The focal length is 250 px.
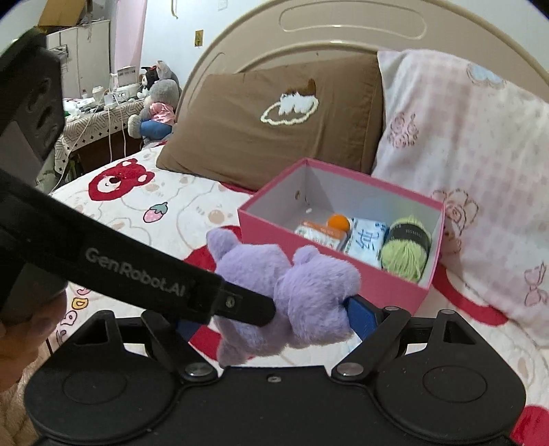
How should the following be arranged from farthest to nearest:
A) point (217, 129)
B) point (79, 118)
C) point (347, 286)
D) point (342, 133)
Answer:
point (79, 118)
point (217, 129)
point (342, 133)
point (347, 286)

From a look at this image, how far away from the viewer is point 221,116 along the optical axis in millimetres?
631

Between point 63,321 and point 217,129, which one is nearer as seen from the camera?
point 63,321

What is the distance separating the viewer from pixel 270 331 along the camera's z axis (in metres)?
0.132

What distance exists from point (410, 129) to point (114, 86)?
163.5 cm

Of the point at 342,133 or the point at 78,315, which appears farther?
the point at 342,133

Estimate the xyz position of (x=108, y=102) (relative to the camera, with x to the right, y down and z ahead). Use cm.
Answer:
(-89.0, -72.7, 101.8)

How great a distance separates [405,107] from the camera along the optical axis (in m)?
0.372

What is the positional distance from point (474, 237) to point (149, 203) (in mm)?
711

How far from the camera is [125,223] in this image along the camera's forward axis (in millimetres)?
531

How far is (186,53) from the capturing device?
96.8 centimetres

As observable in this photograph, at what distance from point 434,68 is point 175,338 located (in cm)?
50.4

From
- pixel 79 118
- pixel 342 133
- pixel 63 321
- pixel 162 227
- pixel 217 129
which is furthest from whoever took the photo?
pixel 79 118

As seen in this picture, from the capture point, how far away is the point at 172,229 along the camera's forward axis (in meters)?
0.513

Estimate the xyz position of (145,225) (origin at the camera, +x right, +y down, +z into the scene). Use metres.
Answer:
(-0.290, -0.029, 0.526)

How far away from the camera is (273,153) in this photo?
21.24 inches

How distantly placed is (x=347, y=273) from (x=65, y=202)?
2.714 feet

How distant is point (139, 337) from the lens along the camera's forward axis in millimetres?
77

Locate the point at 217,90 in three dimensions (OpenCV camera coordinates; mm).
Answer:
(-176, -462, 692)

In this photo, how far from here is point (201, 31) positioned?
83.7cm

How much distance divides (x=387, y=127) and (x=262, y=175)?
290 millimetres

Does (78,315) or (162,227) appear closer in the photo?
(78,315)

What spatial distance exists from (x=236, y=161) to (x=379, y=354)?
1.923ft
